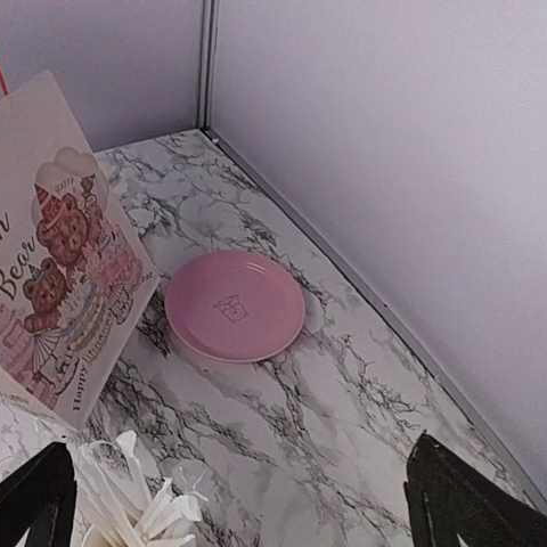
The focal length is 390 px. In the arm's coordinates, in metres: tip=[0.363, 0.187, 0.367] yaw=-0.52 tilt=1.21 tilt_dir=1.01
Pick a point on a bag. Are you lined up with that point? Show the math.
Bag: pixel (15, 256)
Going straight down, the gripper lands at: (202, 545)
Error right in the picture ≈ -0.166 m
Error up in the picture ≈ 0.175 m
Picture right, in the arm's axes = (cos(yaw), sin(yaw)) = (cos(-0.52), sin(-0.52)) = (0.868, -0.497)
Picture up, in the arm's axes = (-sin(yaw), cos(yaw)) = (0.497, 0.868)
Move = error right × picture right + error up × picture up = -0.166 × (0.868, -0.497) + 0.175 × (0.497, 0.868) = (-0.057, 0.234) m
Target = tip + move = (0.363, 0.187) + (-0.057, 0.234) = (0.306, 0.421) m
Length of the move = √((-0.057)² + 0.234²) = 0.241 m
Lined up (within 0.02 m)? 0.241 ≥ 0.02, so no
